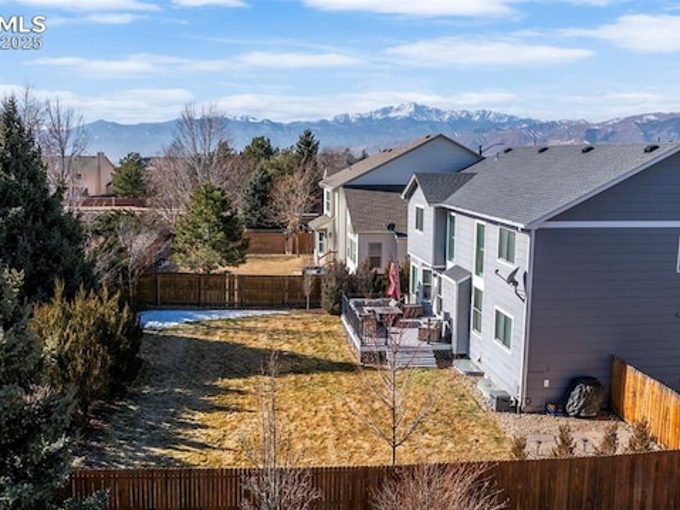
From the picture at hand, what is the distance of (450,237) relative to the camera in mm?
22454

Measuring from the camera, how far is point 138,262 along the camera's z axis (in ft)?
87.9

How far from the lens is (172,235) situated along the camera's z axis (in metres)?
37.4

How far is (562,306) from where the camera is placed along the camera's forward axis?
16254mm

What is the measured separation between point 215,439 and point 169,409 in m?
2.44

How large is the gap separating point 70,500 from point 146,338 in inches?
568

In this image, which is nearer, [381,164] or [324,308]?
[324,308]

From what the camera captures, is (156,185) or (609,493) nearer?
(609,493)

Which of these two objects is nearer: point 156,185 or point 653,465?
point 653,465

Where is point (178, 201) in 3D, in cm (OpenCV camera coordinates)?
(-1242, -414, 4703)

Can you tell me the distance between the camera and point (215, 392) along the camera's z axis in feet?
57.4

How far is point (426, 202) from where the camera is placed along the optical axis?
2318 cm

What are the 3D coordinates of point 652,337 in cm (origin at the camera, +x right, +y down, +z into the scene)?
(837, 221, 1685)

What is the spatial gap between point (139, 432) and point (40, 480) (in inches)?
258

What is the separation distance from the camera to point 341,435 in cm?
1466

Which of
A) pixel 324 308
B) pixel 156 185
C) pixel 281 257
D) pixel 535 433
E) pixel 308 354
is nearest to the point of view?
pixel 535 433

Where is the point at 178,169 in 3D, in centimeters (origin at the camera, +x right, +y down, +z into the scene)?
(-1386, -729, 5249)

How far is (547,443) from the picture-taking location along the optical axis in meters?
14.6

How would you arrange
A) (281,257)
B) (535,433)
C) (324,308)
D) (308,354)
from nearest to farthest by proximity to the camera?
1. (535,433)
2. (308,354)
3. (324,308)
4. (281,257)

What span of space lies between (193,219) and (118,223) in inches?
155

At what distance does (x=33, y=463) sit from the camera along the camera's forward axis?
810cm

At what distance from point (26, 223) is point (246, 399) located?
28.6 ft

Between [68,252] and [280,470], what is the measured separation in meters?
12.6
